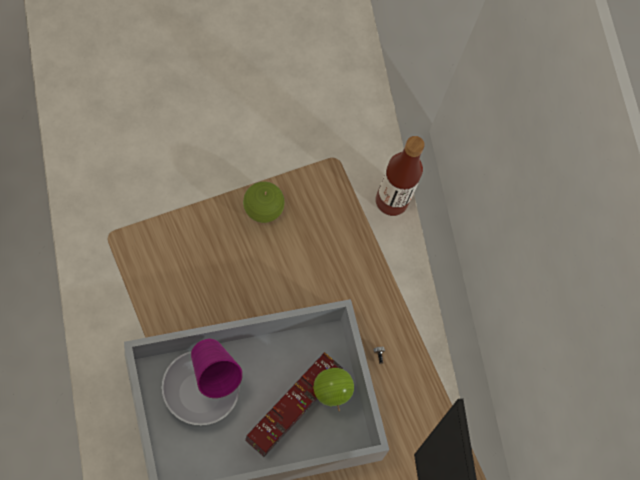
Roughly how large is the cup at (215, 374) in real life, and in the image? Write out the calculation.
Real size ≈ 9.5 cm
Edge pixels: (193, 348), (231, 392)
Size in pixels = sqrt((231 - 193)^2 + (392 - 348)^2) = 58 px
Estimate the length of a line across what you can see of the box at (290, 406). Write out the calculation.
Real size ≈ 19.7 cm
Edge pixels: (254, 447), (334, 360)
Size in pixels = sqrt((334 - 254)^2 + (447 - 360)^2) = 118 px
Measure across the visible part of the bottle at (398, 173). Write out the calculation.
Real size ≈ 5.9 cm
Edge pixels: (386, 168), (418, 182)
Size in pixels = sqrt((418 - 386)^2 + (182 - 168)^2) = 35 px
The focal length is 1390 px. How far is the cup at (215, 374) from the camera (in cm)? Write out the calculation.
Depth = focal length * real size / size in pixels = 1390 * 9.5 / 58 = 227.7 cm
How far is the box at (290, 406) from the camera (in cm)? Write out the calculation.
Depth = focal length * real size / size in pixels = 1390 * 19.7 / 118 = 232.1 cm
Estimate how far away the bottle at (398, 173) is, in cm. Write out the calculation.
Depth = focal length * real size / size in pixels = 1390 * 5.9 / 35 = 234.3 cm
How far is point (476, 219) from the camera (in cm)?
324.8
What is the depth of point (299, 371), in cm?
232.4
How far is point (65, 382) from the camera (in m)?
3.206
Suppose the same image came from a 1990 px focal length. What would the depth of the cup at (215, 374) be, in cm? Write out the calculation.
Depth = focal length * real size / size in pixels = 1990 * 9.5 / 58 = 325.9 cm
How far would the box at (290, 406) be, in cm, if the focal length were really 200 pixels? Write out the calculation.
Depth = focal length * real size / size in pixels = 200 * 19.7 / 118 = 33.4 cm
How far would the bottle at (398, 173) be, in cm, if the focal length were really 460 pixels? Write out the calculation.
Depth = focal length * real size / size in pixels = 460 * 5.9 / 35 = 77.5 cm
